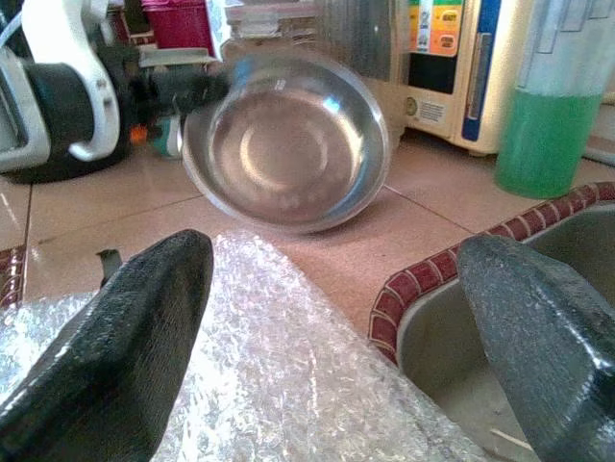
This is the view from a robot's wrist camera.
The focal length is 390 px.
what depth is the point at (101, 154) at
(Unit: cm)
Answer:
23.9
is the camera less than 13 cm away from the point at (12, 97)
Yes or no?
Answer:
No
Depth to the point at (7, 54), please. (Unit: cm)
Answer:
19.6
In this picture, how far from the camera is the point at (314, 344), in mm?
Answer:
175
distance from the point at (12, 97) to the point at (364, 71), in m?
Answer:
0.297
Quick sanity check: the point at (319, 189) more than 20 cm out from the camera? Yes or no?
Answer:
Yes
